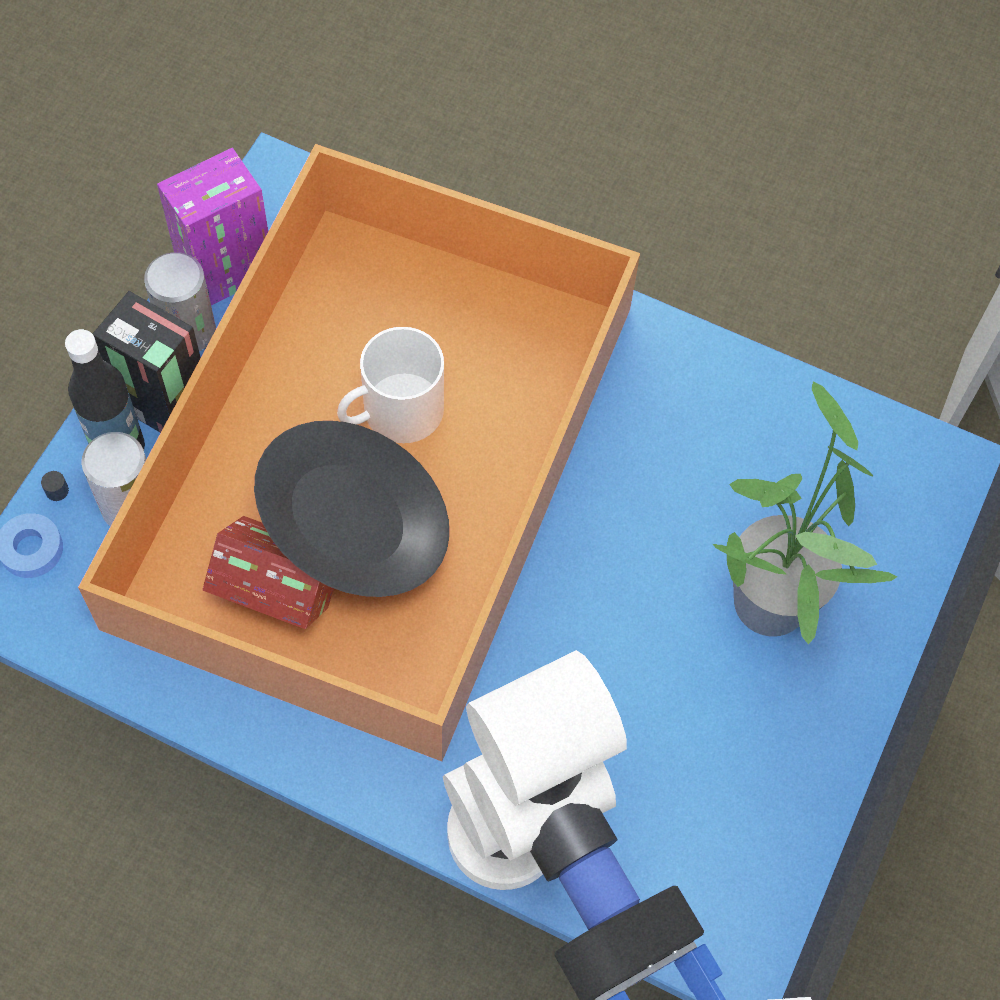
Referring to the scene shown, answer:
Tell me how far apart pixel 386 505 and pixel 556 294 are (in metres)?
0.360

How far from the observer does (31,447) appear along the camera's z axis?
269.2 cm

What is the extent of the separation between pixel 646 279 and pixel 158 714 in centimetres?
130.5

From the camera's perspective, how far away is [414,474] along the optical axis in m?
1.946

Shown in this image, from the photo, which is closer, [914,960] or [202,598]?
[202,598]

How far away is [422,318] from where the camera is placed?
6.796 feet

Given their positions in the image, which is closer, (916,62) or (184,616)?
(184,616)

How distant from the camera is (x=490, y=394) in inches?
79.91

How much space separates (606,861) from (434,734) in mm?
395

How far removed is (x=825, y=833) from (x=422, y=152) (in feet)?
5.050

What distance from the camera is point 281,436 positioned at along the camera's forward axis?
1886 mm

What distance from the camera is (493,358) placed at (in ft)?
6.728

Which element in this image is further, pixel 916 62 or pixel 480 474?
pixel 916 62

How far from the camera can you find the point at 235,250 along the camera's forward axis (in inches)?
79.10

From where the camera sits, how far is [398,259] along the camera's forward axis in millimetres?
2106

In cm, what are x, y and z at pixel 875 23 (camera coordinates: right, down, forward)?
(66.5, -84.3, 309.9)

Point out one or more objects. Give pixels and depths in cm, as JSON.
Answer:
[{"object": "box", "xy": [263, 576], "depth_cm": 183.4}]

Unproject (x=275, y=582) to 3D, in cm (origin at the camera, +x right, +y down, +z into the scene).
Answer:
(-23.5, 8.6, 183.3)
